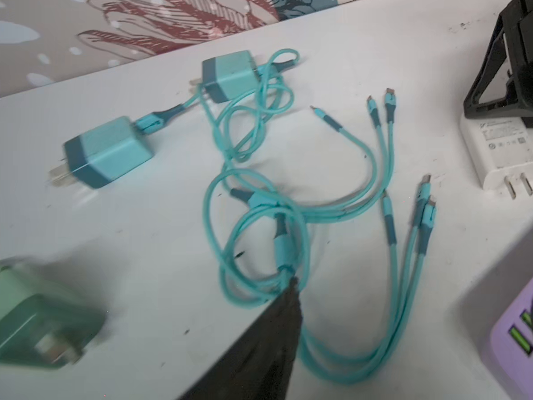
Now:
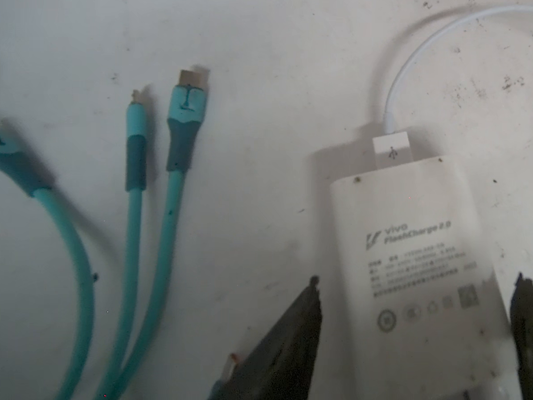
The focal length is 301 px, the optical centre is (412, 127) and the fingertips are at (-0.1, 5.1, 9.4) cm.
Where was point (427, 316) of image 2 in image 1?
[506, 145]
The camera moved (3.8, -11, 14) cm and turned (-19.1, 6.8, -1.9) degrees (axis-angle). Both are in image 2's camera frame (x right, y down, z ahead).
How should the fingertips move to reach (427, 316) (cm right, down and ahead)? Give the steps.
Match in image 1: (506, 145)
Lens distortion: small
Corrected for the turn = (506, 145) rotated by (19.1, -6.8, 1.9) degrees = (471, 46)
Disparity in y = 46 - 316 = -270 px
Pixels from centre = 46 - 127 = -81 px
Depth = (focal length * move down - pixels from centre * move ahead) / disparity = (301 * (-11) - (-81) * 14) / (-270) = (-3311 - (-1134)) / (-270) = -2177 / (-270) = 8.1 cm
Right of the camera ≈ 0.4 cm
Down from the camera ≈ 4.8 cm
Offset = (right, down, depth) - fingertips = (0.4, 4.8, 8.1) - (-0.1, 5.1, 9.4) = (0.5, -0.3, -1.3) cm
Between the fingers? yes
